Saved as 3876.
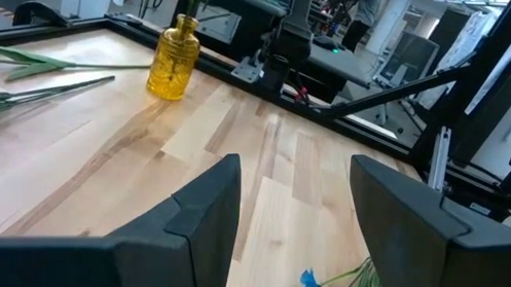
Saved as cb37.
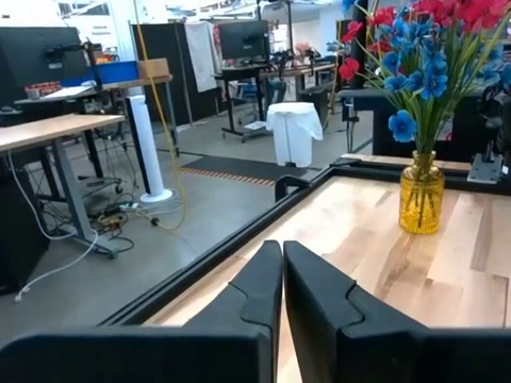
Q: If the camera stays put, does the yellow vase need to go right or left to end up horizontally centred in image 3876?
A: Right.
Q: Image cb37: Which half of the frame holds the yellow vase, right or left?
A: Right.
